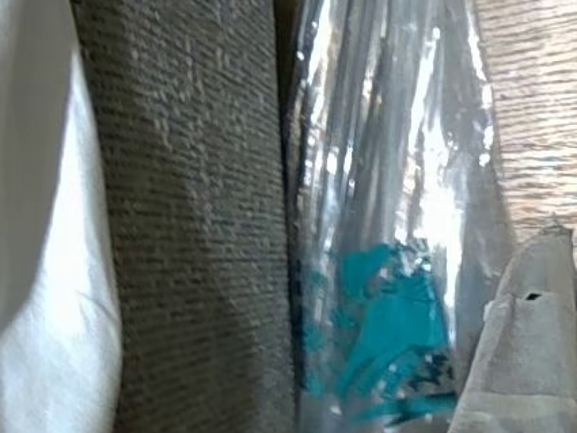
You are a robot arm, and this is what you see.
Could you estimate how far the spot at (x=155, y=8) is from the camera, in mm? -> 324
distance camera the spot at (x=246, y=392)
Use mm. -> 387
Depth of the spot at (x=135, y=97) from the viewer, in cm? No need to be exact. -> 30
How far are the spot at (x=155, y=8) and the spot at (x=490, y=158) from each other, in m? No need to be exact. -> 0.27
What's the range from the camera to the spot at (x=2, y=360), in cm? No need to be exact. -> 22
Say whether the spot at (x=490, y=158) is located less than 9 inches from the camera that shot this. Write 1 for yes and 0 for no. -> 0
